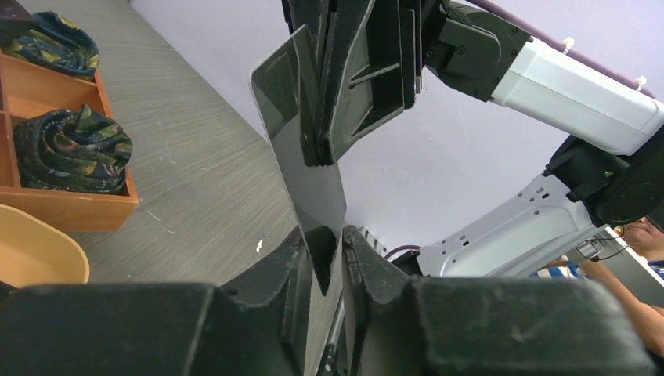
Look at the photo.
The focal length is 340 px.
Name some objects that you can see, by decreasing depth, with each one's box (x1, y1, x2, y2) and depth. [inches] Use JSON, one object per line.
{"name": "dark green patterned cloth", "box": [3, 12, 99, 80], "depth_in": 14.5}
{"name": "orange wooden box", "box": [0, 55, 138, 231], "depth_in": 13.6}
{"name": "dark green patterned cloth", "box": [13, 105, 132, 193], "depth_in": 11.3}
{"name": "yellow bowl", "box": [0, 204, 90, 288], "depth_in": 10.2}

